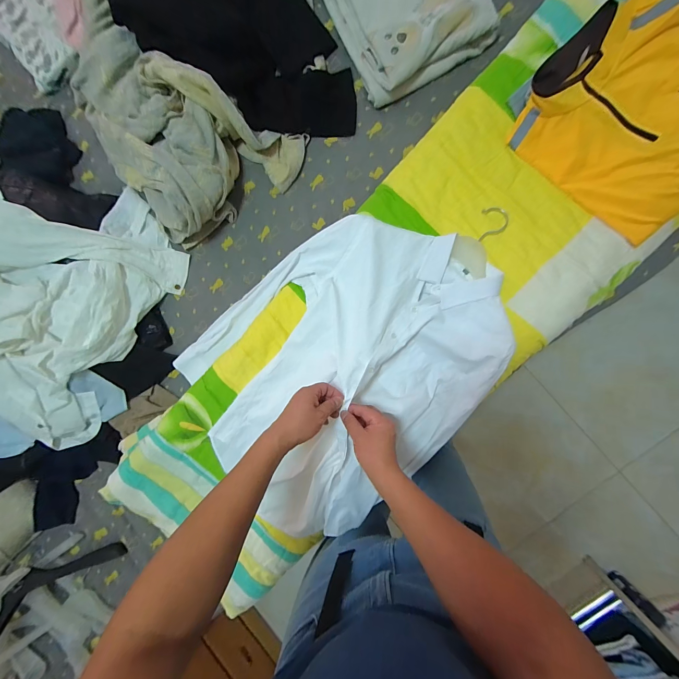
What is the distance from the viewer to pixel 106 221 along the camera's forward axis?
2.545 feet

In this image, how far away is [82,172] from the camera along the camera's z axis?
0.862m

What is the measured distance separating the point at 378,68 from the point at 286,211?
1.243 ft

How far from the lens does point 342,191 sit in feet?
2.450

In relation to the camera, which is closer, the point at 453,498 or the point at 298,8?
the point at 453,498

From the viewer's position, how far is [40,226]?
706 millimetres

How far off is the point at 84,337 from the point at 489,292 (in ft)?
3.014

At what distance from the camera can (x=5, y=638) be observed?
2.753ft

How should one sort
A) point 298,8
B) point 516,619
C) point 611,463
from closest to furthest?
point 516,619, point 298,8, point 611,463

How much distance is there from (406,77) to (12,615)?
1.731 meters

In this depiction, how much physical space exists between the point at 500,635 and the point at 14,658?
4.425ft

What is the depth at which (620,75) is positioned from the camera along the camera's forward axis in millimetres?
566

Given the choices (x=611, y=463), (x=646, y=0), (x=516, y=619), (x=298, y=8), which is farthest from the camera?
(x=611, y=463)

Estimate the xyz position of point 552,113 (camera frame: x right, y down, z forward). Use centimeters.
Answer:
(40.7, -43.2, 56.9)

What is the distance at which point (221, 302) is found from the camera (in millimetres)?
791

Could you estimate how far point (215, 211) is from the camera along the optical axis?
73.2cm

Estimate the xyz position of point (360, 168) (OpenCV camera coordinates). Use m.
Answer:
(0.052, -0.428, 0.745)

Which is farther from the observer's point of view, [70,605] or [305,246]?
[70,605]

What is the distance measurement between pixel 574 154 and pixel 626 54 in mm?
187

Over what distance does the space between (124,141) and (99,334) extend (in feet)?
1.496

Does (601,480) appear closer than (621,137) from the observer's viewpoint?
No

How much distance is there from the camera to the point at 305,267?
654 mm

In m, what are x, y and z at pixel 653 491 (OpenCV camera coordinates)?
(1.299, 0.628, 1.228)
